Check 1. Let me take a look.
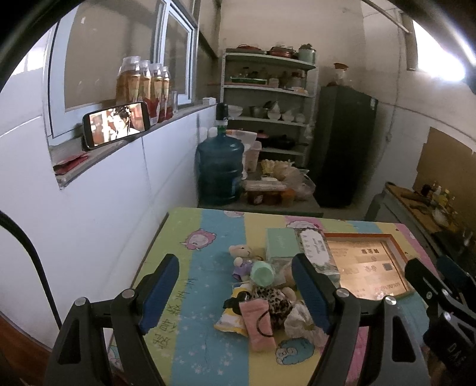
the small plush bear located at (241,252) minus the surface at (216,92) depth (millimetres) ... -1216
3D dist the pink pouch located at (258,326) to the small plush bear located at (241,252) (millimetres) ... 173
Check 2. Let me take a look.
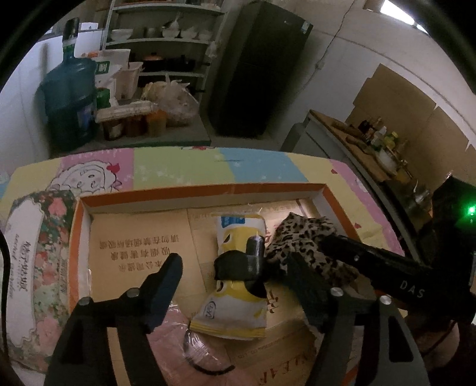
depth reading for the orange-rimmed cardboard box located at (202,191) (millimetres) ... 171
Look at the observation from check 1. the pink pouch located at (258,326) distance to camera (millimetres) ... 247
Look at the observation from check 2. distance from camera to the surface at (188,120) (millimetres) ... 784
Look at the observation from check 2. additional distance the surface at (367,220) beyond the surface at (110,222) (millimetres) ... 136
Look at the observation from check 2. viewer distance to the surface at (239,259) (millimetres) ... 130
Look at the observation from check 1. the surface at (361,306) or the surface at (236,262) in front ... surface at (361,306)
